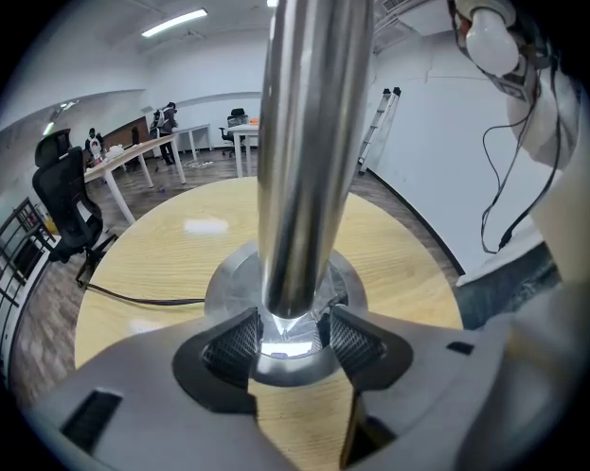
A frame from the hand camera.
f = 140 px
<question>0.37 metres — is point (181, 271) closer than that to the camera?
[a] Yes
[b] No</question>
<answer>a</answer>
<question>Distance of point (205, 285) from the lens?
[a] 0.05 metres
[b] 0.15 metres
[c] 0.25 metres
[d] 0.09 metres</question>
<answer>b</answer>
<question>Quick one: how much further out is point (198, 137) than point (238, 193)?
[a] 4.65 metres
[b] 2.65 metres
[c] 8.18 metres</question>
<answer>b</answer>
<question>what depth is point (183, 168) at
[a] 1.07 metres
[b] 2.28 metres</question>
<answer>b</answer>
<question>Is point (247, 110) in excess of 2 metres from the lens?
[a] No
[b] Yes</question>
<answer>b</answer>
<question>Distance of point (220, 133) from camera < 1.8 metres?
[a] Yes
[b] No</question>
<answer>b</answer>
<question>Determine the distance from point (220, 133) to point (247, 110).
[a] 0.50 metres
[b] 0.26 metres
[c] 1.76 metres
[d] 0.93 metres</question>
<answer>d</answer>
